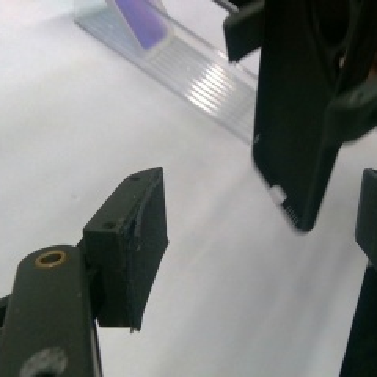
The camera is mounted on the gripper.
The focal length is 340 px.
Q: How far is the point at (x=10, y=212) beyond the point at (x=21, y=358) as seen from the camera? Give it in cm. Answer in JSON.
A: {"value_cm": 20.6}
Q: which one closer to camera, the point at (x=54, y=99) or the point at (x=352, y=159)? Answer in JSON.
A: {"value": "point at (x=54, y=99)"}
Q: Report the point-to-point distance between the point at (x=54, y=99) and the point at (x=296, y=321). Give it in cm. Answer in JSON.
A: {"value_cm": 28.8}
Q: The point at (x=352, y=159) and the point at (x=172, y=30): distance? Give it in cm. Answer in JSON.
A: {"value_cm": 28.4}
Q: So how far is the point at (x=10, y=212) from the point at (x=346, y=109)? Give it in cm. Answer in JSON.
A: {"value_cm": 23.2}
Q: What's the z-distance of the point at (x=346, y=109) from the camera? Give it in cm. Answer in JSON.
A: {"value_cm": 12.8}
